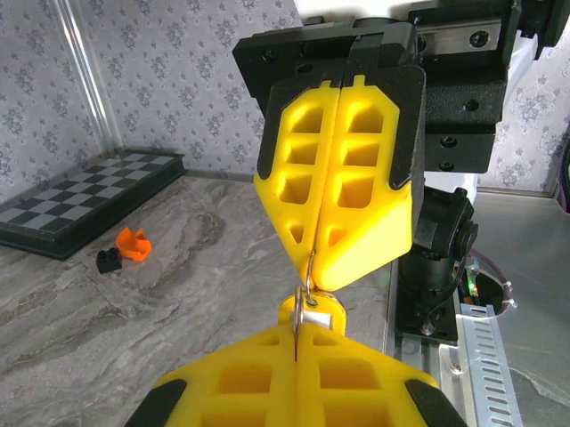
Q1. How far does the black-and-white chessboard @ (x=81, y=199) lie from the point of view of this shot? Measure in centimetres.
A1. 64.9 cm

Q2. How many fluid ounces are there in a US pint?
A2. There are 16 US fluid ounces in a US pint.

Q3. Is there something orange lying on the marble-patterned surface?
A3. Yes, a small orange object is lying there beside a small black one.

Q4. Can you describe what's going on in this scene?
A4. Two sets of yellow gripper fingers on black mounts meet near the middle of the view, with a small metal ring and a yellow item between them. Behind them is a grey, marble-patterned surface holding a checkered board and small orange and black objects. The wall at the back has a floral pattern.

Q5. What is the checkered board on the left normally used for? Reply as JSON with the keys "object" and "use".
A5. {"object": "chessboard", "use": "playing board games such as chess or checkers"}

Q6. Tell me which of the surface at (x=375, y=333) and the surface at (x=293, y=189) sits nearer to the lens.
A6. the surface at (x=293, y=189)

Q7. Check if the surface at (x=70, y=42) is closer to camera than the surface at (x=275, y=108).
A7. no

